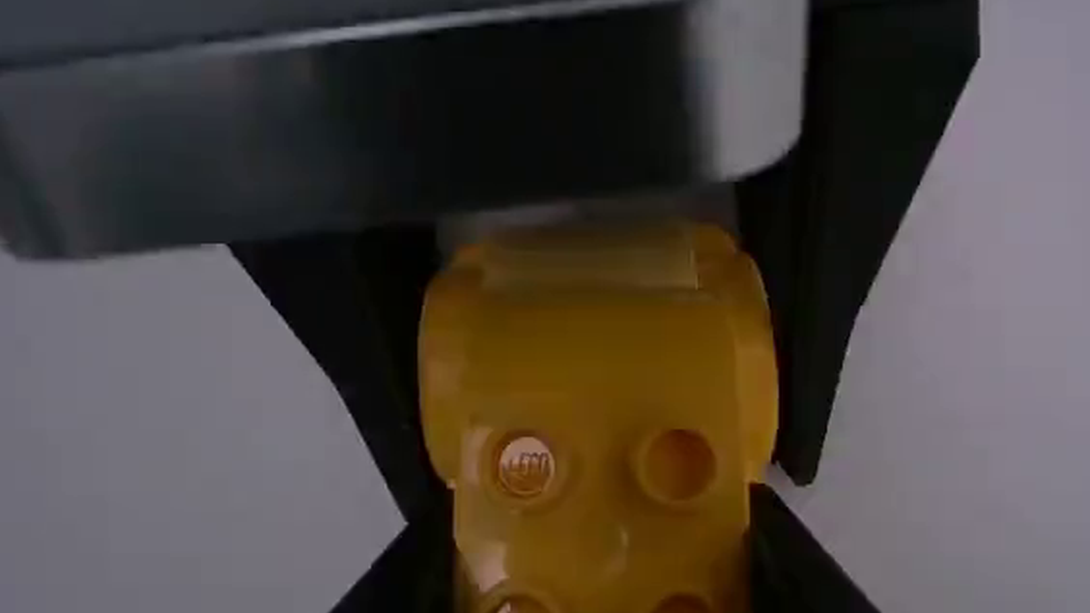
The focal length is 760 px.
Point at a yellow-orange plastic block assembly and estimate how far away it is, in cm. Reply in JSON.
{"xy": [596, 364], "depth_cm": 8.0}
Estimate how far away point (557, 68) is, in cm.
3.4
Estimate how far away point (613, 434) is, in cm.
7.8
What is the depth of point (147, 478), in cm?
14.3
